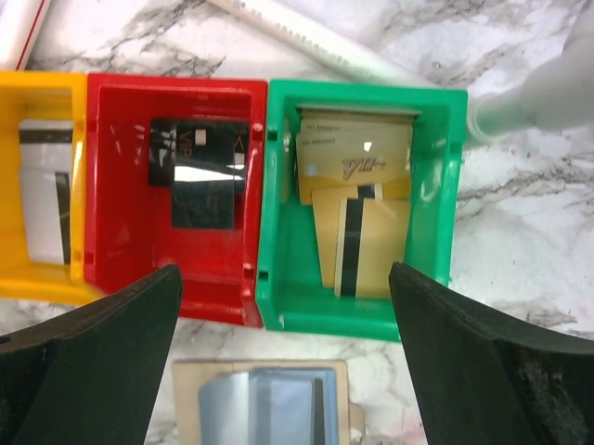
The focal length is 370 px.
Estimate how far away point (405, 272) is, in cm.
13.0
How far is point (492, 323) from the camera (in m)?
0.083
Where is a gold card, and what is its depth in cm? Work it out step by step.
Pixel: (374, 224)
Endpoints: (337, 246), (404, 250)
Apparent size = √((404 - 337)² + (250 - 246)²) = 67 px
Physical size ≈ 5.4 cm
Distance = focal length · physical size / apparent size = 370 · 5.4 / 67 = 29.8 cm
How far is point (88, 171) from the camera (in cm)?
24.4
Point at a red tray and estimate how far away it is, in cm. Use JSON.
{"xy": [131, 236], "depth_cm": 28.6}
